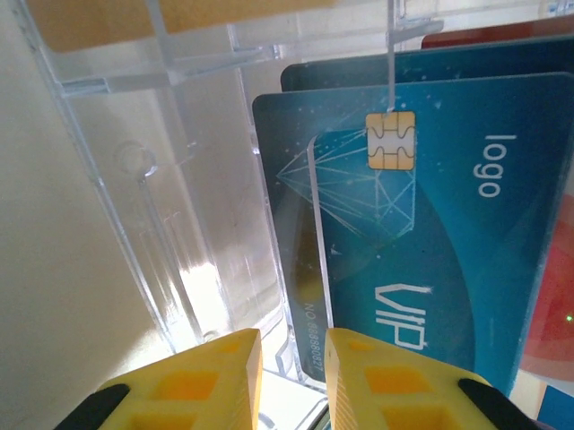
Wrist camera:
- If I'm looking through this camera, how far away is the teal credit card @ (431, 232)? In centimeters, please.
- 7.1 centimeters.
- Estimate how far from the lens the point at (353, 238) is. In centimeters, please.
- 7.9 centimeters.
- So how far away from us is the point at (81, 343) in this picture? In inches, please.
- 3.0 inches.
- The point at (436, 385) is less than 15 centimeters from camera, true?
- Yes.
